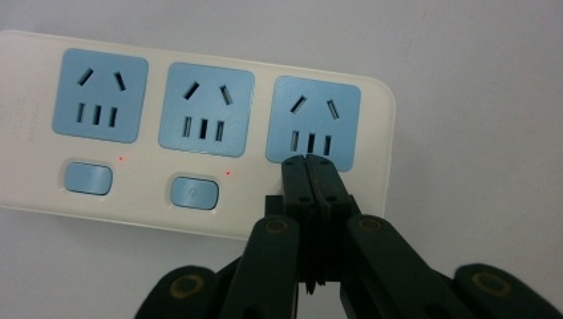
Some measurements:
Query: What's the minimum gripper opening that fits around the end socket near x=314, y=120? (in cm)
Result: 3.4 cm
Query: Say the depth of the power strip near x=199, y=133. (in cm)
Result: 11.2 cm
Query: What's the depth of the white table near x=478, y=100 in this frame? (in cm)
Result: 14.4 cm
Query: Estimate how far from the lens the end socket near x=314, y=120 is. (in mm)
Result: 112 mm
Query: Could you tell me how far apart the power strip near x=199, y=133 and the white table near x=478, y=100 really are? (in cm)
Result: 13.6 cm
